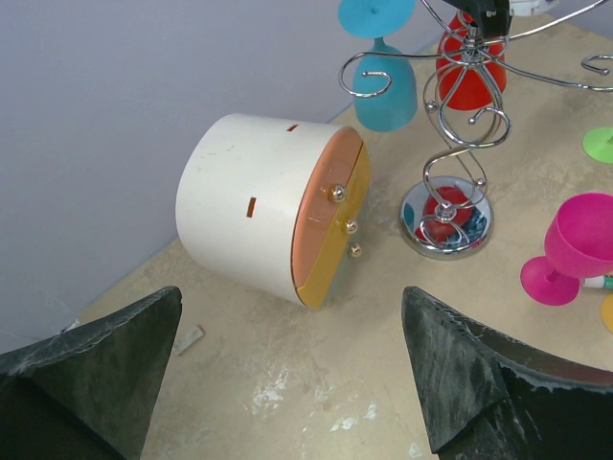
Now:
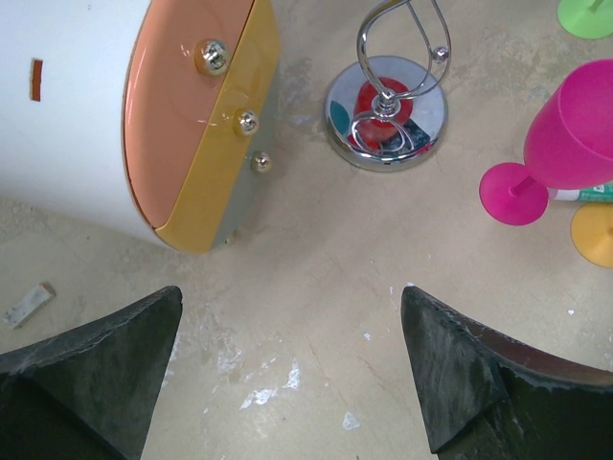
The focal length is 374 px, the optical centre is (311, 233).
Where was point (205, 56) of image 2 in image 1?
[334, 192]
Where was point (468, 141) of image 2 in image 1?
[511, 238]
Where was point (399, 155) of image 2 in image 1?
[457, 247]
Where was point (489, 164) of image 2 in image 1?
[529, 256]
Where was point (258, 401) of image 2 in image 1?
[343, 426]
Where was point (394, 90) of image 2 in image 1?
[451, 201]
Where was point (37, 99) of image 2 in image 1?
[250, 216]
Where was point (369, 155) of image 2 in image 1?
[433, 247]
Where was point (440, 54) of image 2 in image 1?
[479, 183]
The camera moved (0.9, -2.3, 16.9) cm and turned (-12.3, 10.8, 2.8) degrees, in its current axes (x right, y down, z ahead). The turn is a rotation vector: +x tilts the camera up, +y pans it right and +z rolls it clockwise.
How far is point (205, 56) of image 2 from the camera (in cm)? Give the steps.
Same point in image 1: (334, 192)
Lens distortion: small
Corrected for the turn = (334, 192) rotated by (12.3, -10.8, -2.8) degrees = (258, 107)
Parallax in x = 258 - 205 = 53 px
Pixels from centre = 258 - 311 = -53 px
Depth = (focal length × move right - pixels from centre × move ahead) / parallax = (374 × 0.9 - (-53) × 16.9) / 53 = (336.6 - (-895.7)) / 53 = 1232.3 / 53 = 23.3 cm
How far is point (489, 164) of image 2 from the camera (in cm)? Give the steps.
Same point in image 1: (529, 256)
Lens distortion: small
Corrected for the turn = (529, 256) rotated by (12.3, -10.8, -2.8) degrees = (444, 168)
Parallax in x = 444 - 489 = -45 px
Pixels from centre = 444 - 311 = 133 px
Depth = (focal length × move right - pixels from centre × move ahead) / parallax = (374 × 0.9 - 133 × 16.9) / (-45) = (336.6 - 2247.7) / (-45) = -1911.1 / (-45) = 42.5 cm
